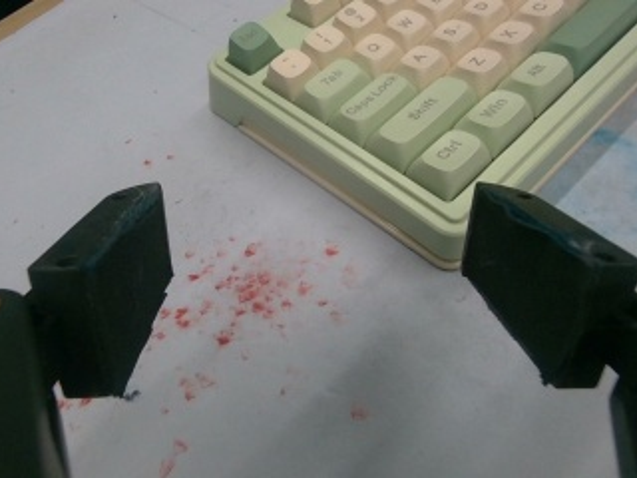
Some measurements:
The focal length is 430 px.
From the camera's viewpoint, the closer of the keyboard at <430, 90> and the point at <363, 455> is the point at <363, 455>.
The z-distance from the camera to the point at <472, 455> is 0.119 m.
The point at <397, 319> lies at roughly 0.144 m from the camera.
Of the pair the point at <329, 437> and the point at <176, 180>, the one farther out is the point at <176, 180>.
Of the point at <112, 301> and the point at <194, 44>, the more remote from the camera is the point at <194, 44>.
